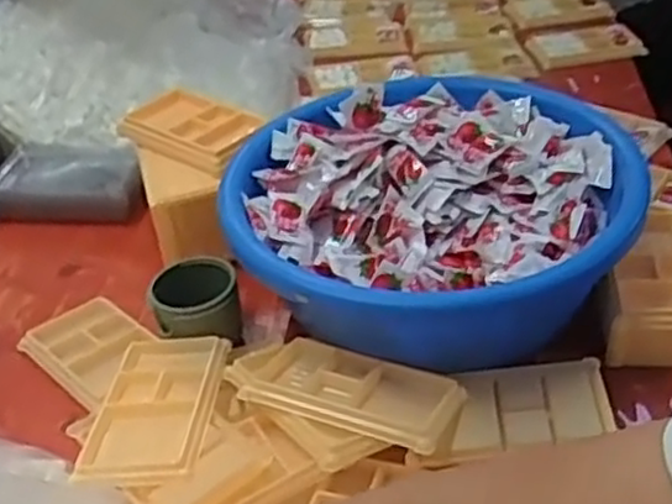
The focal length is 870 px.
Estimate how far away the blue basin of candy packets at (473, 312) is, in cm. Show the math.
Endpoints: (217, 205), (649, 205)
Actual size ≈ 34.5 cm
Size in the image = 649 - 217 = 432 px
Distance = focal length · actual size / size in the image = 870 · 34.5 / 432 = 69.5 cm
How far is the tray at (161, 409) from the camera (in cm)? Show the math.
Endpoints: (73, 478), (230, 342)
Actual size ≈ 14.2 cm
Size in the image = √((230 - 73)² + (478 - 342)²) = 208 px
Distance = focal length · actual size / size in the image = 870 · 14.2 / 208 = 59.4 cm
